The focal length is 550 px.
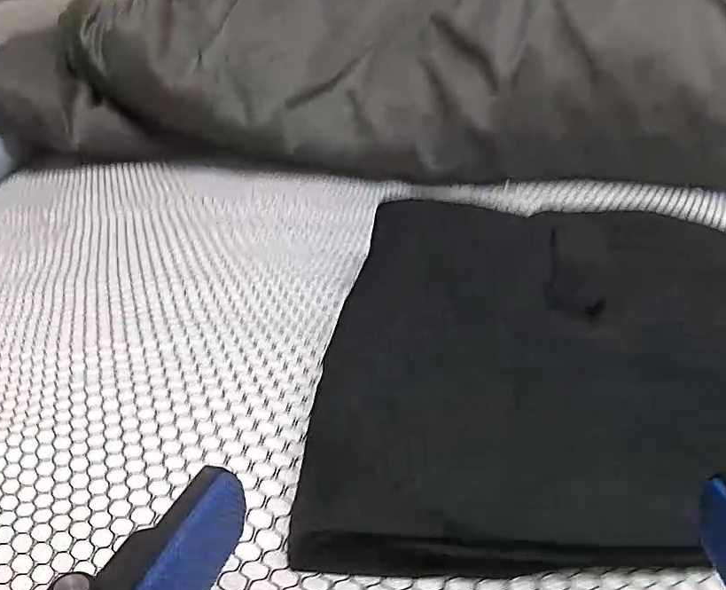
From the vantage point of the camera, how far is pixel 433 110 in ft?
1.879

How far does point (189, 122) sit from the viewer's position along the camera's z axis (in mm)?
589

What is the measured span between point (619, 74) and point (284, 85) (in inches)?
14.91

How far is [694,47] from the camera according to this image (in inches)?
20.68

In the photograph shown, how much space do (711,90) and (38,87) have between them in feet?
2.862

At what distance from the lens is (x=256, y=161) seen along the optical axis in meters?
0.600

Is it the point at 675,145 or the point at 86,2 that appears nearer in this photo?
the point at 675,145

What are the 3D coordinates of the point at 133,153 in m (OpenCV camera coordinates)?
(-0.295, -0.177, 0.629)

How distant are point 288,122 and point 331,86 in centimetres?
6.8

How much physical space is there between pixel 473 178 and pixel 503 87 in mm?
107

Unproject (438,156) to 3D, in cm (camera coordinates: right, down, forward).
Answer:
(7.8, -15.0, 57.0)

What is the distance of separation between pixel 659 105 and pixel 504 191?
20.9cm

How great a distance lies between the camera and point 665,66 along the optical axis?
20.35 inches

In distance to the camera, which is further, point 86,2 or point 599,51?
point 86,2

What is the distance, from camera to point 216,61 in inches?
24.01

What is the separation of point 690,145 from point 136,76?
0.663 meters

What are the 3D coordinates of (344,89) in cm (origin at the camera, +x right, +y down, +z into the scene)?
(-2.8, -23.6, 59.8)

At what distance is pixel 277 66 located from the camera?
1.990 ft

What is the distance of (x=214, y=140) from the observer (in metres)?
0.592

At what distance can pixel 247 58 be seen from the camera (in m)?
0.611
